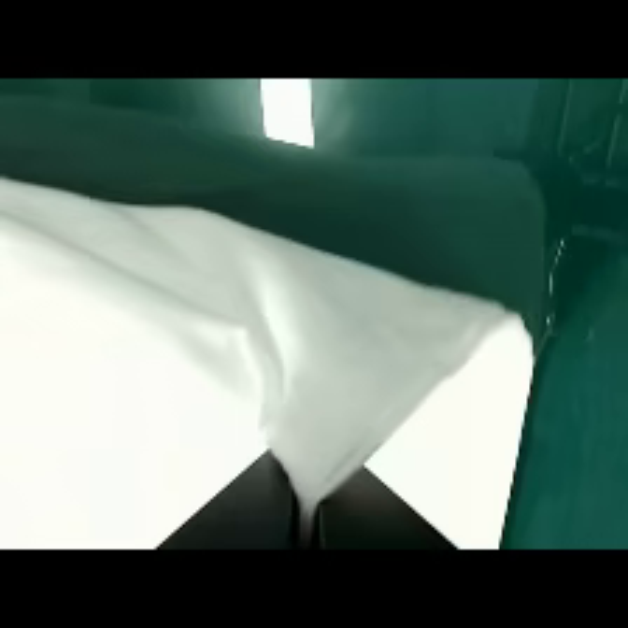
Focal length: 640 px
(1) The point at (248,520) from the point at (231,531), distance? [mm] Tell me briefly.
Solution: Approximately 5 millimeters.
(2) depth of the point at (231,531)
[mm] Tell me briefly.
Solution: 110 millimeters or so.
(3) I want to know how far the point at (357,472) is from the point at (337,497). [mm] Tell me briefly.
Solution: I get 13 millimeters.
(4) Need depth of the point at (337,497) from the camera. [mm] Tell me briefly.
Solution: Depth: 125 millimeters.
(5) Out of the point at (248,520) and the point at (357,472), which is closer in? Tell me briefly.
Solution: Should be the point at (248,520).
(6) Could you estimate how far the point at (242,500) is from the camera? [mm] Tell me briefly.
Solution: It's 123 millimeters away.
